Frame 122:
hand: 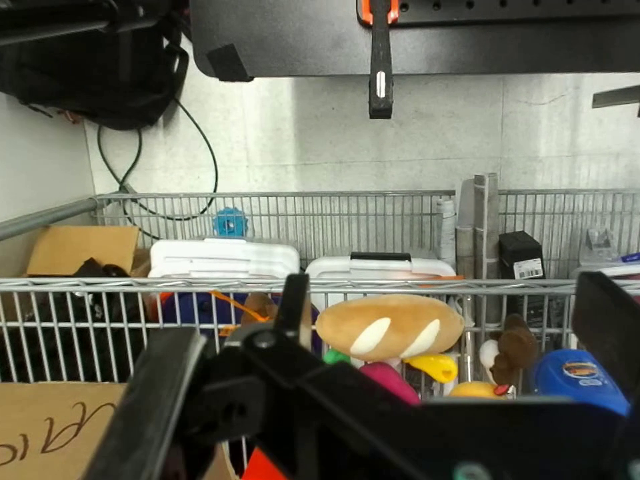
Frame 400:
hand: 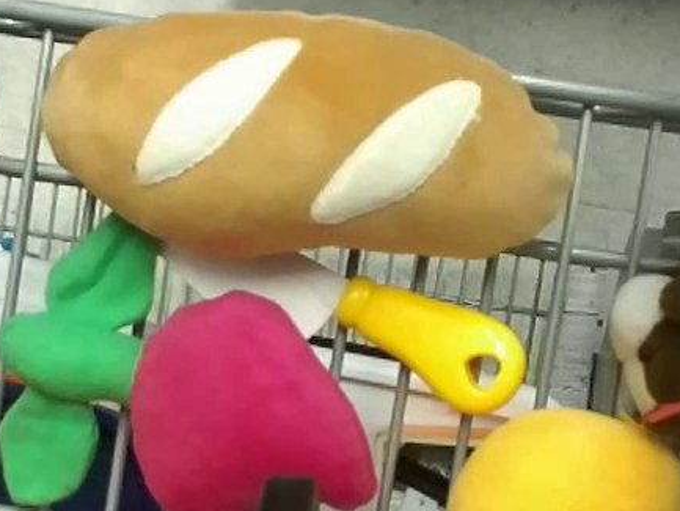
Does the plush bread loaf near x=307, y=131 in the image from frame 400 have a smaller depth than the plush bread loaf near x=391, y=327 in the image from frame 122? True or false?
true
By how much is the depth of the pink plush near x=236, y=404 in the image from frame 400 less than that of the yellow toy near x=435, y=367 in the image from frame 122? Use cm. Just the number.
19.5
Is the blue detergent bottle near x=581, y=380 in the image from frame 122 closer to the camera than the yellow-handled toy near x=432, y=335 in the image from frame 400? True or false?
false
